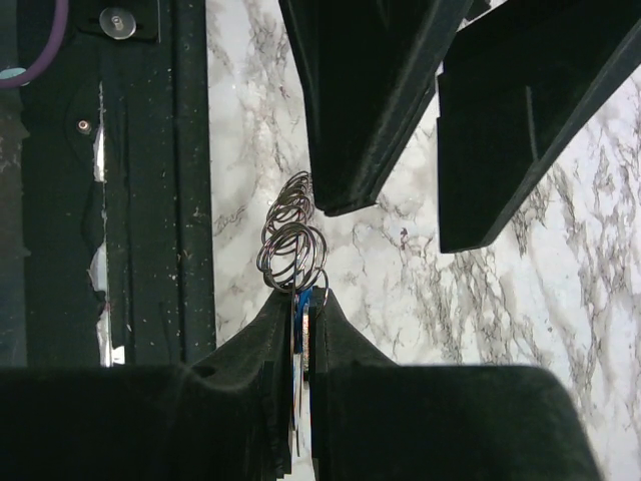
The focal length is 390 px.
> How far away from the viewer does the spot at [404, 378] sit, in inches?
1.3 inches
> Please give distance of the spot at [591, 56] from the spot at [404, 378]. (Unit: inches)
4.1 inches
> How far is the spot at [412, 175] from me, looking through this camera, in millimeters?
451 millimeters
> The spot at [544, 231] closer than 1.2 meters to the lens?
Yes
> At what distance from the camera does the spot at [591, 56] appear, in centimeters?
9.6 centimeters
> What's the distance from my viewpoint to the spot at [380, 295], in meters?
0.431 meters
